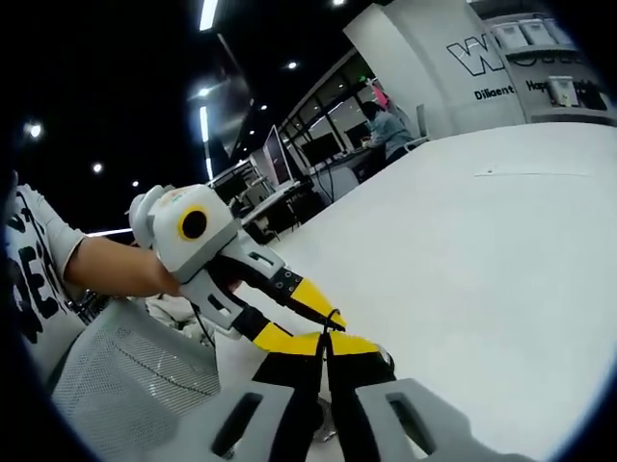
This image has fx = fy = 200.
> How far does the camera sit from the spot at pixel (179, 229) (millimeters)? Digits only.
130
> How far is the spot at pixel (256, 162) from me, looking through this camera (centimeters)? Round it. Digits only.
467
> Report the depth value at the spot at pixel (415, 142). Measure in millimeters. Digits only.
1735
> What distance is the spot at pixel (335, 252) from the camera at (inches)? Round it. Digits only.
14
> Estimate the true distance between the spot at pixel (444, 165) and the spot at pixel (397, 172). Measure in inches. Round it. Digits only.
7
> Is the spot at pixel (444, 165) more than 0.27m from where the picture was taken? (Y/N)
Y
